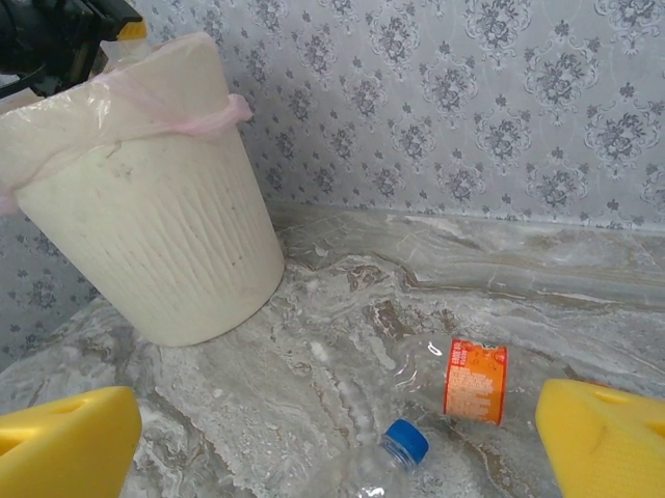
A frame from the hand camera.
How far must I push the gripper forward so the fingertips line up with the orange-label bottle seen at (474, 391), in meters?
0.151m.
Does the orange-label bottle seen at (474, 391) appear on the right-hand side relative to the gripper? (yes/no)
Yes.
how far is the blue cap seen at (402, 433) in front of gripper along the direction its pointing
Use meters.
0.133m.
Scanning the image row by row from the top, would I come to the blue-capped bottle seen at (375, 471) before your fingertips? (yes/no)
No.
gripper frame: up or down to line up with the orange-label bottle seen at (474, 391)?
Down.
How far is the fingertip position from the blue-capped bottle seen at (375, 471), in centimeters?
26.1cm.
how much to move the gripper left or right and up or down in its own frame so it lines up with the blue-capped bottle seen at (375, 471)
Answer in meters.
Right: 0.032m; down: 0.218m.
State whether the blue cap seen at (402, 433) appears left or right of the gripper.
Right.
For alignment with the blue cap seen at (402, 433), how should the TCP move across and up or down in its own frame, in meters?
Right: 0.048m; down: 0.167m.
